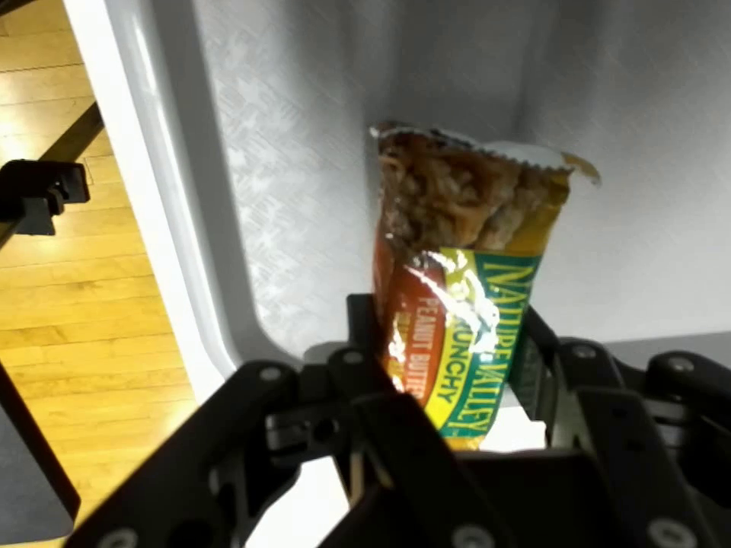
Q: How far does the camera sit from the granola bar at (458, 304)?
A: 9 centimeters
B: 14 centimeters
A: B
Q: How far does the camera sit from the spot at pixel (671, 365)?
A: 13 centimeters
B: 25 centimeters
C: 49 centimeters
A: A
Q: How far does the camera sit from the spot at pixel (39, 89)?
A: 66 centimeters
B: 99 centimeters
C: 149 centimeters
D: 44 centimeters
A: B
